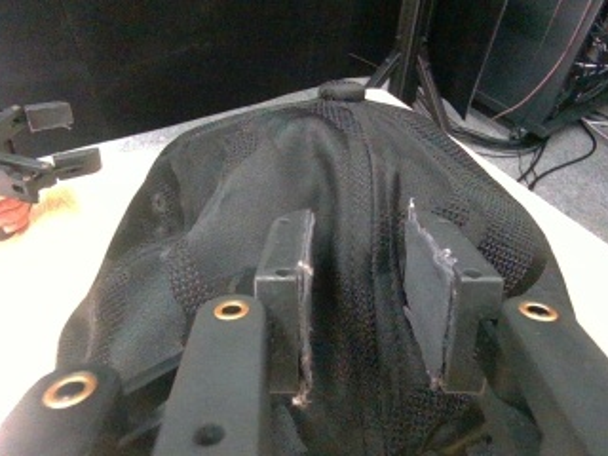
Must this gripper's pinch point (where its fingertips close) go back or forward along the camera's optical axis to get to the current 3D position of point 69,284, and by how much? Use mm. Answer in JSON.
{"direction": "forward", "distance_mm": 280}

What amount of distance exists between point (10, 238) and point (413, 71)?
4.582 ft

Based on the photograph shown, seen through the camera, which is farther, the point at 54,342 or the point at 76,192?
the point at 76,192

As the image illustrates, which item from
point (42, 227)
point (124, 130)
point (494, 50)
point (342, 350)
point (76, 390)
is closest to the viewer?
point (76, 390)

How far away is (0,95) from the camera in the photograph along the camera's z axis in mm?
1080

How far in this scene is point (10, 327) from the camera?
360 millimetres

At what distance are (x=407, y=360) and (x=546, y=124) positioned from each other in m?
1.793

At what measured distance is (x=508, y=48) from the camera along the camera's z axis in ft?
4.865

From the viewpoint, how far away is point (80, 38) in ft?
3.579

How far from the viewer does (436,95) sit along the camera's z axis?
1.461 m

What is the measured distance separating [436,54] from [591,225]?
2.680ft

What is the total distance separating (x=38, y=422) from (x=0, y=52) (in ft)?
4.208

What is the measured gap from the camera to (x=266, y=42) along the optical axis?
140.2cm

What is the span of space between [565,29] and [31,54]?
1.563 meters

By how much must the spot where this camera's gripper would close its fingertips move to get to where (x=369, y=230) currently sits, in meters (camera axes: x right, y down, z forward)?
(0.006, -0.006, 0.007)

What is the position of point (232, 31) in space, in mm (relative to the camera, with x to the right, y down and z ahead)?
(-223, -621, 1306)

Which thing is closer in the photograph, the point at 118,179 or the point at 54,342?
the point at 54,342

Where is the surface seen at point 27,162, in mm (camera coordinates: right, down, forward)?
(-239, -57, 363)

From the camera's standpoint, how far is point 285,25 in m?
1.401

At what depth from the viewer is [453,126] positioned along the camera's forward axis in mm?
1558

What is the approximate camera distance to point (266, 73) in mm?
1479

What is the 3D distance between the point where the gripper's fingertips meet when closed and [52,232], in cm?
42.6

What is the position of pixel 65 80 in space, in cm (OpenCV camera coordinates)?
(-64.3, -39.8, 113.1)

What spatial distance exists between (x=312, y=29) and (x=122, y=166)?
46.08 inches

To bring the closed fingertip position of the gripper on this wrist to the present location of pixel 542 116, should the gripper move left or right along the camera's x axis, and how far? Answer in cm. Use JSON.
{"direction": "right", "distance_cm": 87.2}

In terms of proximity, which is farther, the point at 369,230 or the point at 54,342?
the point at 54,342

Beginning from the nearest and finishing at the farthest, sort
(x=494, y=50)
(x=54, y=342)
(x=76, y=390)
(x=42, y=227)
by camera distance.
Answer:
(x=76, y=390) < (x=54, y=342) < (x=42, y=227) < (x=494, y=50)
